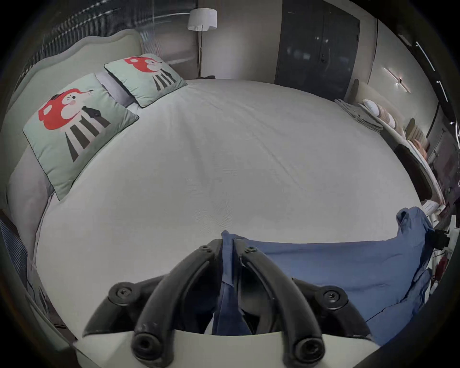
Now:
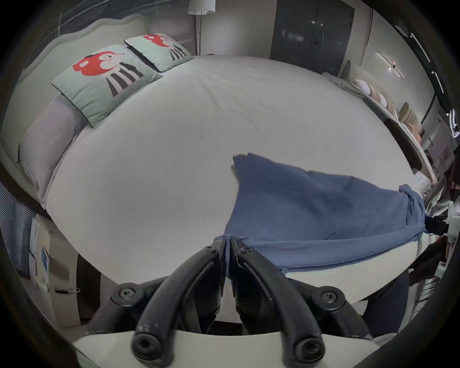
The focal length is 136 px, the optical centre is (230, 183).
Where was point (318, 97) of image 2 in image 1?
[341, 160]
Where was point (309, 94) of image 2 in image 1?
[330, 158]
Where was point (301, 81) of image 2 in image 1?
[317, 124]
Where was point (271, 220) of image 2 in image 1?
out of view
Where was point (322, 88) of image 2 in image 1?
[342, 134]
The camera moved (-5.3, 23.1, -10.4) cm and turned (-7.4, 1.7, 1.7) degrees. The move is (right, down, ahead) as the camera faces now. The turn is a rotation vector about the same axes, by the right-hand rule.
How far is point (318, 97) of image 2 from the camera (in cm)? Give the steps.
Same point in image 1: (341, 160)
Lens distortion: too large to triangulate
Depth ≈ 38.9 cm
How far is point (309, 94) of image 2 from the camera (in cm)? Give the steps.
Same point in image 1: (330, 158)
Lens distortion: too large to triangulate
Depth ≈ 38.8 cm
